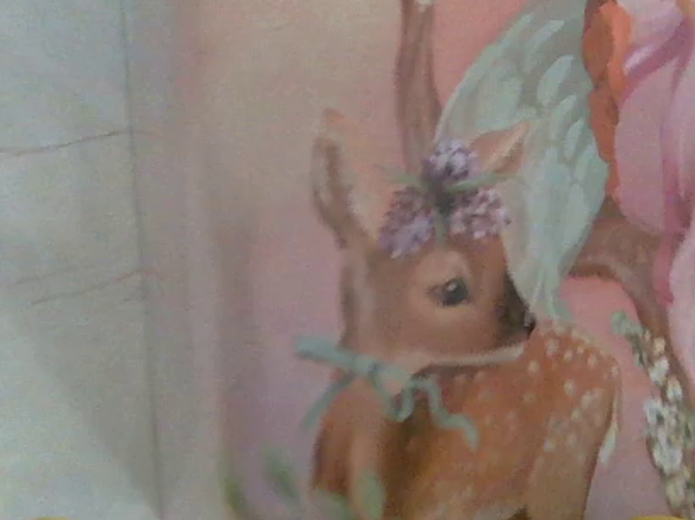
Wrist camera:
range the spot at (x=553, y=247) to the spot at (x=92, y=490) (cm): 11
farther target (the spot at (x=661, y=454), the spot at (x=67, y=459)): spot at (x=67, y=459)
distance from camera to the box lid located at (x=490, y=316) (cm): 9
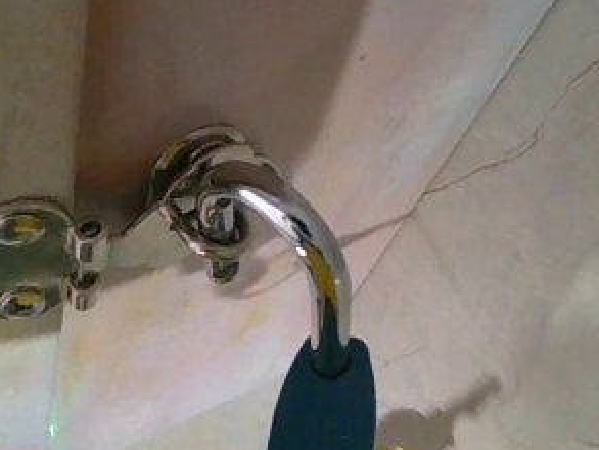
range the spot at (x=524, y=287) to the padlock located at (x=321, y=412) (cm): 6
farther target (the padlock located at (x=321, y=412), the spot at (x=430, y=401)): spot at (x=430, y=401)
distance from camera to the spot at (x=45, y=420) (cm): 13
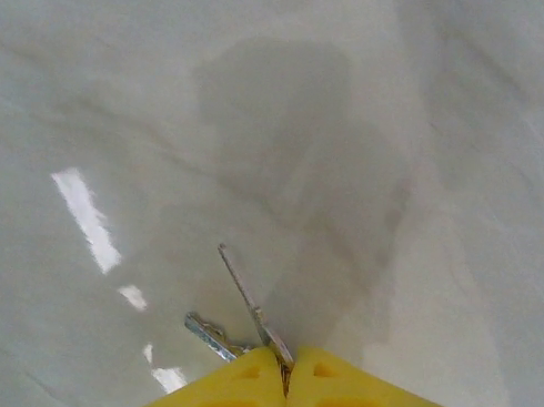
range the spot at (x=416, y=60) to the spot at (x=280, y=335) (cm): 6
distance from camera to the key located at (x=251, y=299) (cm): 9
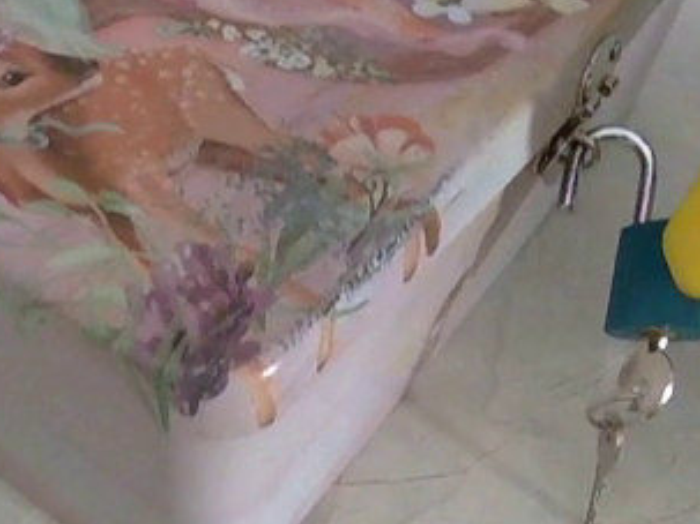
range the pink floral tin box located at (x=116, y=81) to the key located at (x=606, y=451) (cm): 14
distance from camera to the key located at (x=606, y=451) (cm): 21
